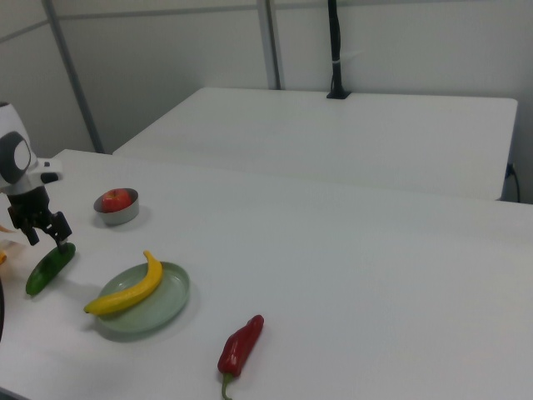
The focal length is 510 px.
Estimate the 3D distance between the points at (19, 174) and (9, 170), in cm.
2.7
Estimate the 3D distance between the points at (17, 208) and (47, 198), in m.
0.063
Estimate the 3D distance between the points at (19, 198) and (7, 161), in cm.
15.8
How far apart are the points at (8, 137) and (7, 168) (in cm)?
6.6
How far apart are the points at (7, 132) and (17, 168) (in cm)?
7.5
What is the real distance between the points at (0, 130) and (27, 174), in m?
0.119
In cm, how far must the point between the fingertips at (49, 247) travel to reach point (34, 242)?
4.3
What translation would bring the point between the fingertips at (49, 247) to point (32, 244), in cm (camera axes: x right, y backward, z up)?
-4.3, -0.9, 0.5
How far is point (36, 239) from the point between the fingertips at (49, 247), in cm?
4.4
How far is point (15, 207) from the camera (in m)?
1.064
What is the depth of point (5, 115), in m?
0.960
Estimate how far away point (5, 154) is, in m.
0.910
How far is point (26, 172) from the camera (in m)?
1.023
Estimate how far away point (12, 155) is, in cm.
91.9
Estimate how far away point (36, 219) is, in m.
1.096
